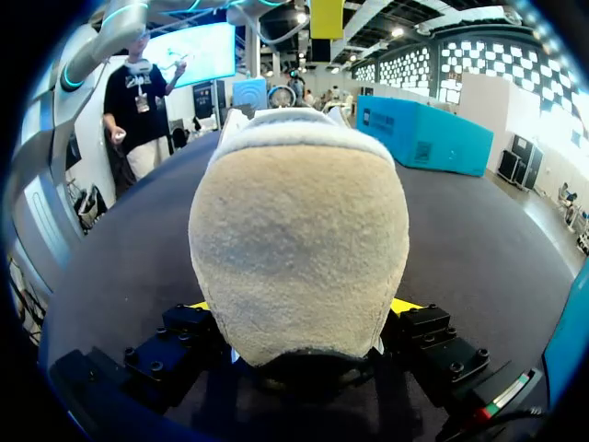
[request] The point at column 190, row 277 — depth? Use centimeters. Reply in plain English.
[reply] Somewhere near 14 centimetres.
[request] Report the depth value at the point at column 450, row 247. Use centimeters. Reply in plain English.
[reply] It's about 17 centimetres away.
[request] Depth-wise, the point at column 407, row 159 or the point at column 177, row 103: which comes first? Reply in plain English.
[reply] The point at column 407, row 159 is the nearer one.
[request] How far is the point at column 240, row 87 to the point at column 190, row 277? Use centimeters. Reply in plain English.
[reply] Approximately 327 centimetres.
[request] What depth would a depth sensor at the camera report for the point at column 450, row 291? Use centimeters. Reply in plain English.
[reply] It's 13 centimetres away.
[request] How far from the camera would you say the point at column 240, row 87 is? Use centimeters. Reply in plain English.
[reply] Estimated at 235 centimetres.
